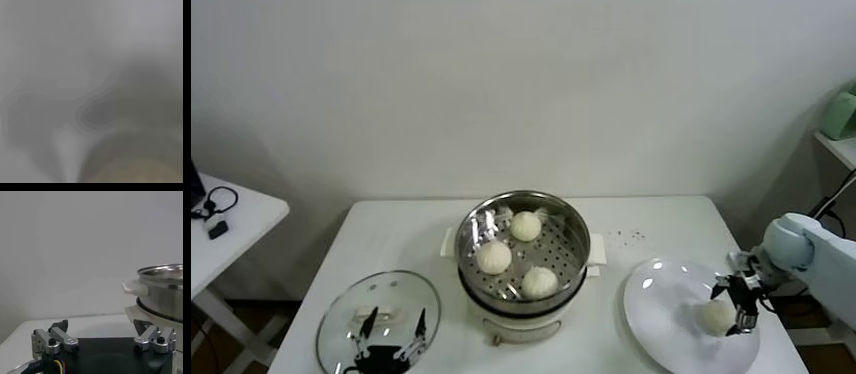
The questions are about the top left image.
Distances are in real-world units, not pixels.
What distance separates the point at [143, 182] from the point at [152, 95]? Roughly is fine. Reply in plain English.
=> Between the point at [143, 182] and the point at [152, 95], the distance is 7 cm.
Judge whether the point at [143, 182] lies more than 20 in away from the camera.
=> no
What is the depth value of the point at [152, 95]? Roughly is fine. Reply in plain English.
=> Relative to the camera, the point at [152, 95] sits at a depth of 26 cm.
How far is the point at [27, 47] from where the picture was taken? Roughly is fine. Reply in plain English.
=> From the lens, the point at [27, 47] is about 26 cm away.
